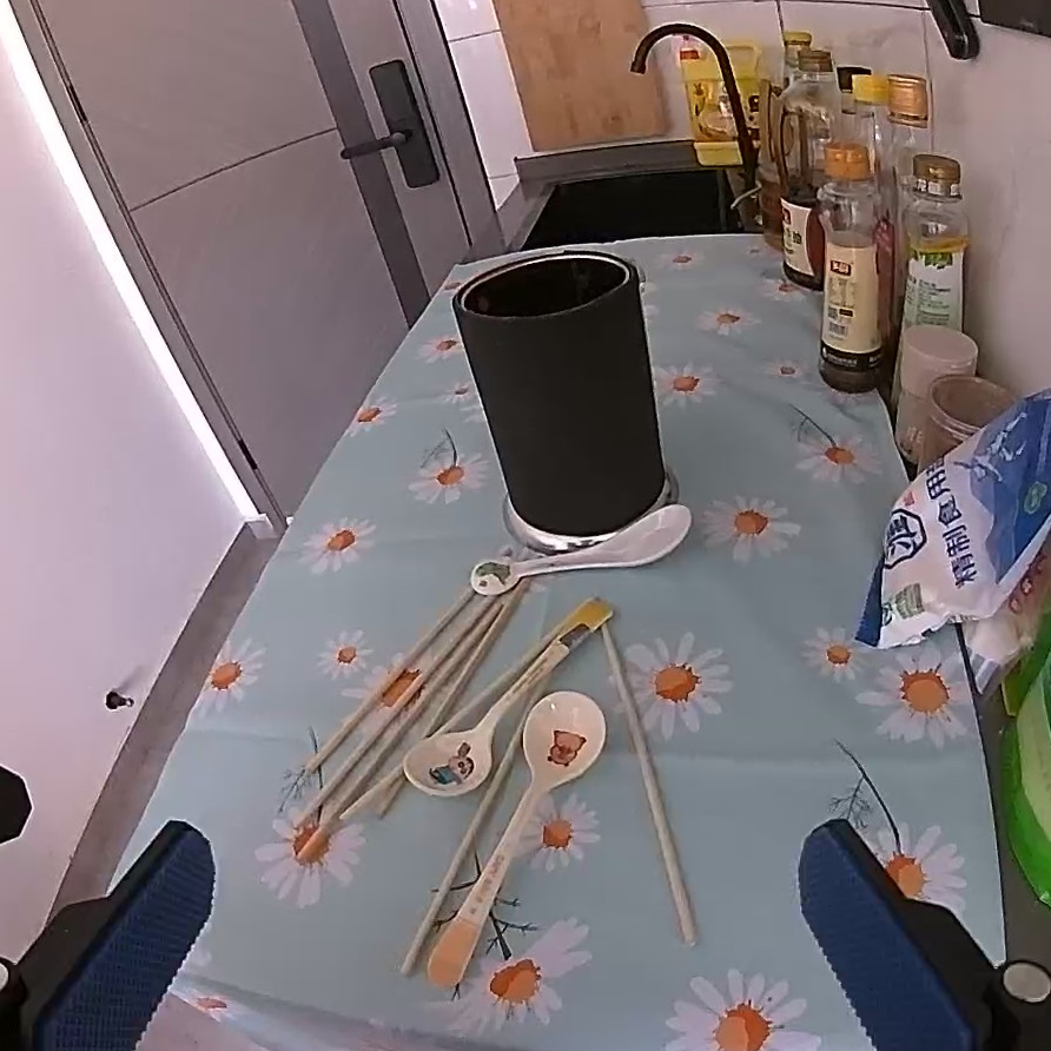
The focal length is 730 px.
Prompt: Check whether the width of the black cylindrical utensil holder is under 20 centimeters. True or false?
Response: true

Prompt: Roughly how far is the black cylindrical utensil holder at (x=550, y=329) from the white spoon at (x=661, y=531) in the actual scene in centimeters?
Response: 14.3 centimeters

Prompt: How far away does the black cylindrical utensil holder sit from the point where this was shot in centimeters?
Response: 34.9 centimeters

